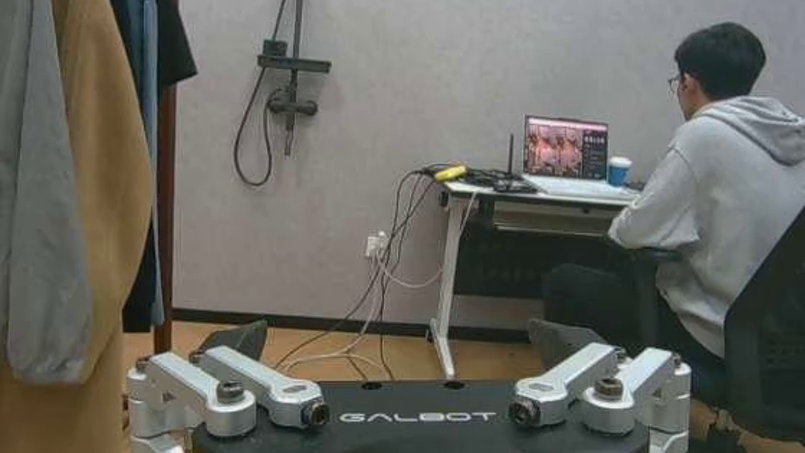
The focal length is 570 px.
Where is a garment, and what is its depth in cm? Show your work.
Location: (736, 176)
Opposite edges: (664, 296), (772, 99)
Apparent size = sqrt((772 - 664)^2 + (296 - 99)^2) = 225 px
Physical size: about 52.9 cm
Distance = focal length * physical size / apparent size = 570 * 52.9 / 225 = 134.0 cm
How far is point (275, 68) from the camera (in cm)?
212.8
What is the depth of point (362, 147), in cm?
229.3
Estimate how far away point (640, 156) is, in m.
2.35
